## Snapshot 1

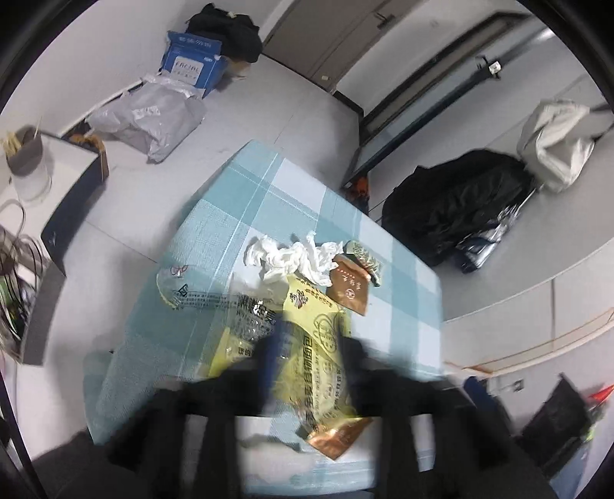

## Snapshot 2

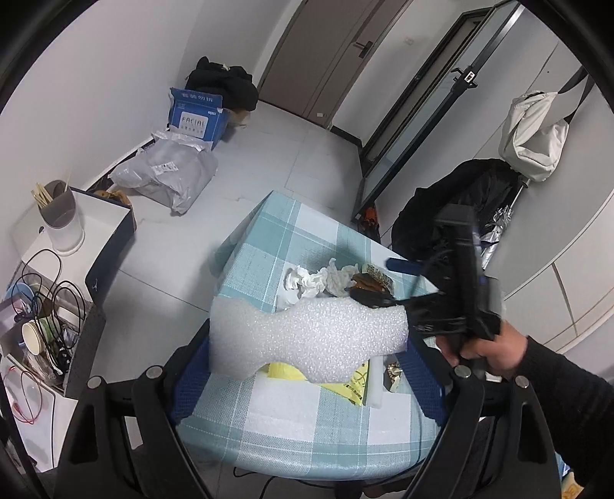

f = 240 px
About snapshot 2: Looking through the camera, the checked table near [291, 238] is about 34.4 centimeters away.
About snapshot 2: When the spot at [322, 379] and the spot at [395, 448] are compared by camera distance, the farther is the spot at [395, 448].
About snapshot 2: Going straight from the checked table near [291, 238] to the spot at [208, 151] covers 89.3 centimeters.
